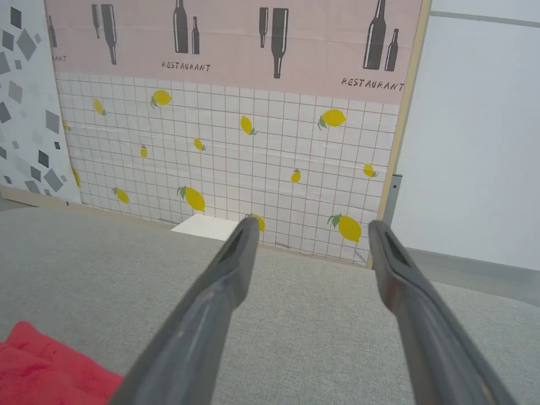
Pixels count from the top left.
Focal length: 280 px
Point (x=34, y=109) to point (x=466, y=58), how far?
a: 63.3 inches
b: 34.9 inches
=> a
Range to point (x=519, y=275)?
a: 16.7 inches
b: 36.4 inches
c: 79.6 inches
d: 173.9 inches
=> b
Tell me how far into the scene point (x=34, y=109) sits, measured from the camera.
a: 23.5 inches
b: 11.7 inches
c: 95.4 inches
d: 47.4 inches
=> d
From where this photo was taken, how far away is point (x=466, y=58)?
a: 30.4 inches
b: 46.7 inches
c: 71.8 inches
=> a
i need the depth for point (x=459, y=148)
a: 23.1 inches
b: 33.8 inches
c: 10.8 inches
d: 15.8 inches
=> b
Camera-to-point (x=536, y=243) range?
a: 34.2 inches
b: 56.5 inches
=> a
